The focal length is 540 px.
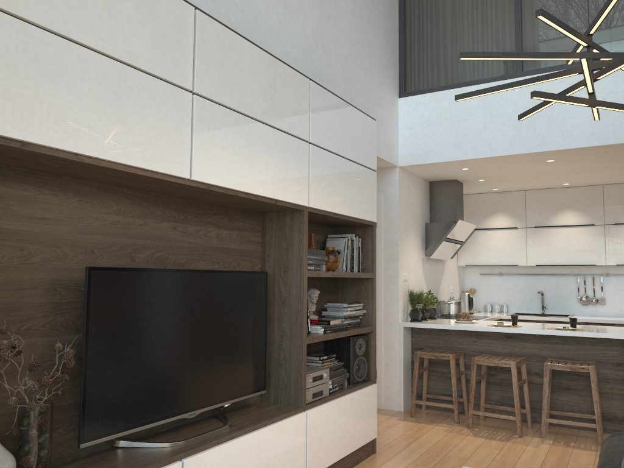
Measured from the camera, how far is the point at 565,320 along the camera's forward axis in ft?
20.3

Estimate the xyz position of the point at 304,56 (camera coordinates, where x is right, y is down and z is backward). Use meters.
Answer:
(-0.06, -1.28, -3.90)

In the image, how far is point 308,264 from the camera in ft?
10.8

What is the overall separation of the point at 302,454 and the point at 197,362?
2.98 feet

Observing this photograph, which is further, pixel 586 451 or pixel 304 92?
pixel 586 451

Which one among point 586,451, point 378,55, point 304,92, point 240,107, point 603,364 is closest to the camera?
point 240,107

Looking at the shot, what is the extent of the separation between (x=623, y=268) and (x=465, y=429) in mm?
3270

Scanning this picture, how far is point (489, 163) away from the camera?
5.23 meters

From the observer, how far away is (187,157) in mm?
2342

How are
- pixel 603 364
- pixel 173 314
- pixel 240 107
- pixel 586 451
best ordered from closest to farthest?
pixel 173 314
pixel 240 107
pixel 586 451
pixel 603 364

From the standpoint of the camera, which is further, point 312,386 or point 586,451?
point 586,451

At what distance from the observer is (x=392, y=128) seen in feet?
17.4

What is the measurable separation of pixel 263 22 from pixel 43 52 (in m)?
1.94

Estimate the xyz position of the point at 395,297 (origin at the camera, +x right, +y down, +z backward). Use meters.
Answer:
(0.82, 0.62, -5.34)

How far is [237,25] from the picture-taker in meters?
3.24

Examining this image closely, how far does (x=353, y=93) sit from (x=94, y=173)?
2891mm

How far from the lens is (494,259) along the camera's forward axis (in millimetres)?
6895

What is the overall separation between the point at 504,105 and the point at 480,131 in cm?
31

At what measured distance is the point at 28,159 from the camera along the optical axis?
1.89m

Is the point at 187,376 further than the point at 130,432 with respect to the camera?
Yes

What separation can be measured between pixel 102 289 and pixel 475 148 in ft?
12.7

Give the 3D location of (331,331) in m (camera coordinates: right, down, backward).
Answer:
(0.13, 0.63, -3.49)

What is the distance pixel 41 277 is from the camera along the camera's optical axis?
6.88 feet
